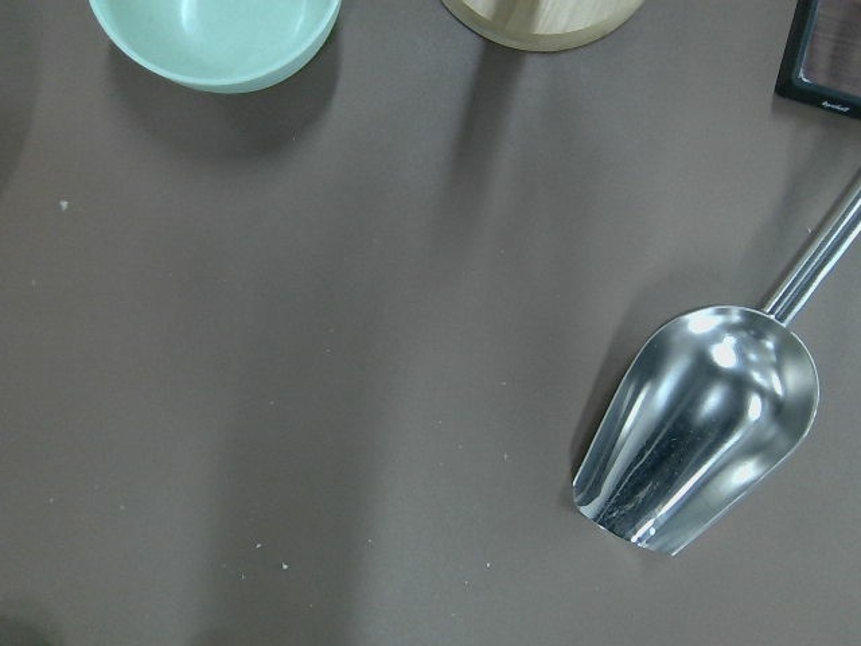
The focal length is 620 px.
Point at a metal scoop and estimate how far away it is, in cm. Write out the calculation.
Location: (700, 431)
Edges: (691, 310), (804, 437)
Size in pixels = √((804 − 691)² + (437 − 310)²) = 170 px
Actual size ≈ 9.2 cm
Depth = focal length × actual size / size in pixels = 620 × 9.2 / 170 = 33.6 cm
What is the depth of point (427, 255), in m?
0.366
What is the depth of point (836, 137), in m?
0.370
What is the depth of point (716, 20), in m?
0.371
